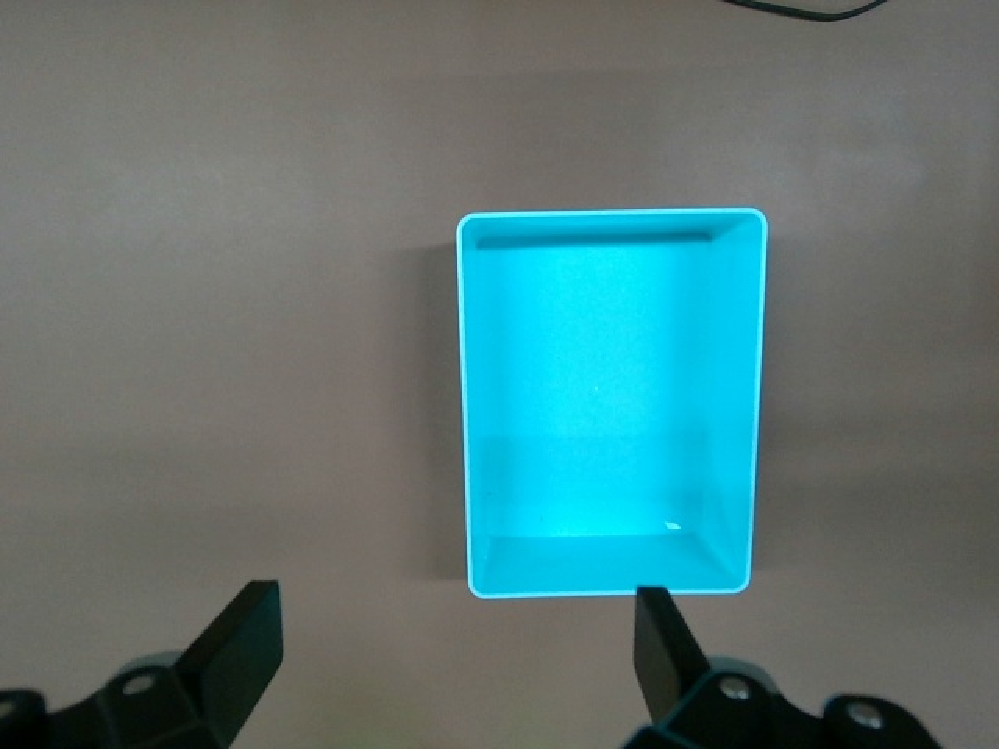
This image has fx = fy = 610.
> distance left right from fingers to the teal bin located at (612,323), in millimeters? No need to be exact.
117 millimetres to the right
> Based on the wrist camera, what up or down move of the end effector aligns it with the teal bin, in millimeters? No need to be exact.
62 millimetres up
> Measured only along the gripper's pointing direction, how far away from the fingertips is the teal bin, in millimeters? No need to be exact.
Approx. 412 millimetres
